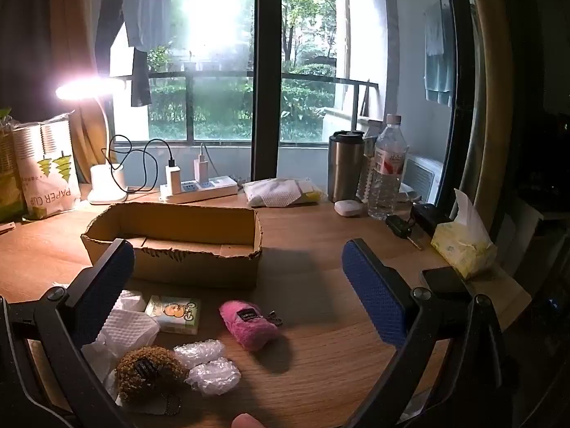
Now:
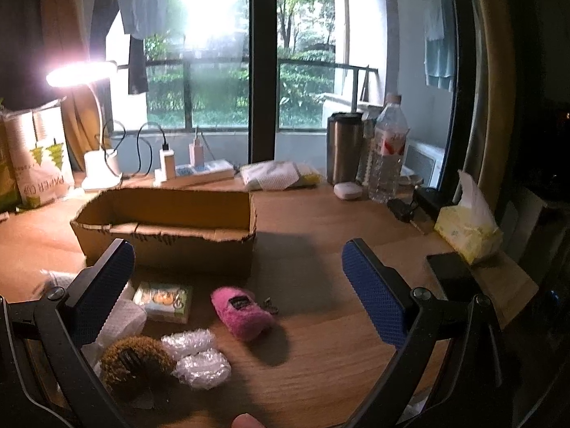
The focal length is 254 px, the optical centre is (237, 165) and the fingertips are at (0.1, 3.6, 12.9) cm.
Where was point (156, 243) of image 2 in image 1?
[166, 259]
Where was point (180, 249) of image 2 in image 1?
[190, 264]
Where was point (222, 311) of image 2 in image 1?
[231, 322]
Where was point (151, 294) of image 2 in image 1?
[162, 307]
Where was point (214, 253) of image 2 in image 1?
[222, 269]
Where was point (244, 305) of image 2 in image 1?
[251, 317]
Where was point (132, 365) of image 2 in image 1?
[147, 373]
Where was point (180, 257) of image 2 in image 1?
[189, 272]
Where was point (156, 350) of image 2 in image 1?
[170, 359]
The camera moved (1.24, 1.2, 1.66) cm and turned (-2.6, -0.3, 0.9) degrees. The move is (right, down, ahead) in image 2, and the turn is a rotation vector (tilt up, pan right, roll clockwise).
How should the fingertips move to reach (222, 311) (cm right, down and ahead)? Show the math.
Same point in image 1: (231, 322)
Lens distortion: too large to triangulate
Depth ≈ 22.6 cm
Right of the camera ≈ -1.5 cm
Down from the camera ≈ 14.7 cm
From the fingertips = (right, down, depth) - fingertips = (-1.5, 14.7, 22.6) - (0.1, 3.6, 12.9) = (-1.6, 11.1, 9.7) cm
Between the fingers? no
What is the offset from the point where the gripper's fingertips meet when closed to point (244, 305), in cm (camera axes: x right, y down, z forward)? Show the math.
Same point in image 1: (251, 317)
Lens distortion: too large to triangulate
Depth ≈ 23.0 cm
Right of the camera ≈ 0.7 cm
Down from the camera ≈ 14.2 cm
From the fingertips = (right, down, depth) - fingertips = (0.7, 14.2, 23.0) - (0.1, 3.6, 12.9) = (0.6, 10.6, 10.1) cm
Between the fingers? no
